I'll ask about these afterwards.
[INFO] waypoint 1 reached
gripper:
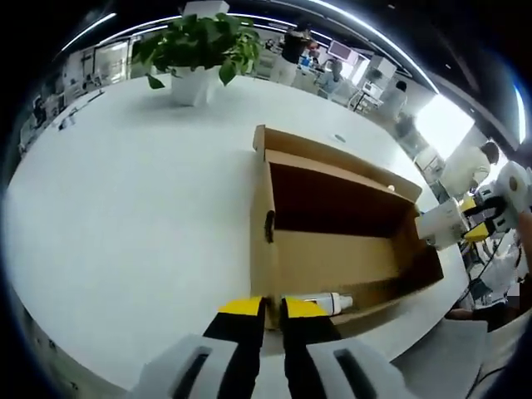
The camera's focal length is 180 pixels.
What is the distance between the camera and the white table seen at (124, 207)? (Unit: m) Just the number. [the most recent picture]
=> 0.184
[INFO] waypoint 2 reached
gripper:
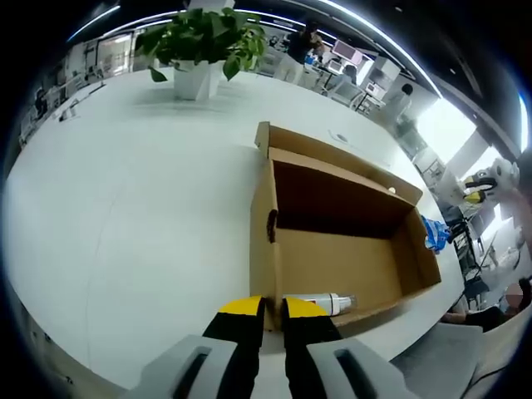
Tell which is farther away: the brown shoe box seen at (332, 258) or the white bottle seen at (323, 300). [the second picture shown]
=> brown shoe box
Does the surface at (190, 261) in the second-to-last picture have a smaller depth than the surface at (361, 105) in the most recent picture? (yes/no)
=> Yes
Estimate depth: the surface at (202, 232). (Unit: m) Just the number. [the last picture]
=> 0.201
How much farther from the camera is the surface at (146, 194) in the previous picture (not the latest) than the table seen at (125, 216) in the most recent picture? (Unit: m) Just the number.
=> 0.037
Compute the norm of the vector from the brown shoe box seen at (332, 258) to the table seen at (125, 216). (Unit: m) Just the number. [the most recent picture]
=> 0.297
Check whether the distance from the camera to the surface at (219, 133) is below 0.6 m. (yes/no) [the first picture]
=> Yes
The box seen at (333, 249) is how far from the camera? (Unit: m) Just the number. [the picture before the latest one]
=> 0.246
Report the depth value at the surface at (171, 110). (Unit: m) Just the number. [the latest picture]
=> 0.321
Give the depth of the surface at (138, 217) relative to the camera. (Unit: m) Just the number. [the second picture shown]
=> 0.178
